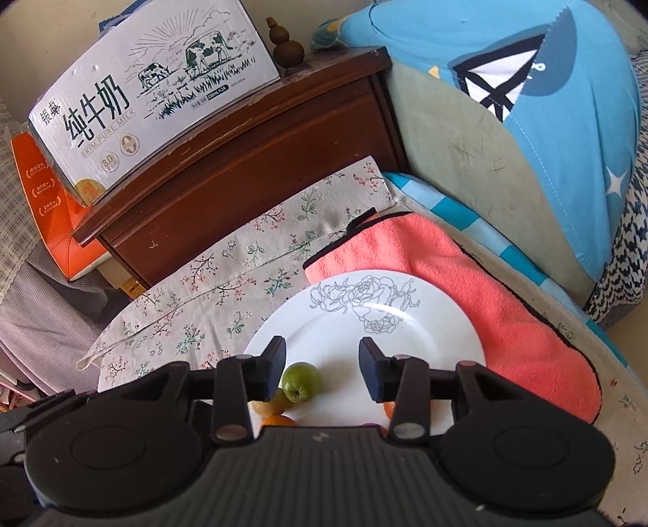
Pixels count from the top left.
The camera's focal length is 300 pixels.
In terms of distance to the camera, between the coral towel seen at (523, 348) and the green fruit seen at (302, 379) the larger belongs to the green fruit.
In reality, the green fruit seen at (302, 379) is 3.0 centimeters wide.
The white plate seen at (408, 315) appears at a camera distance of 22.7 centimeters.
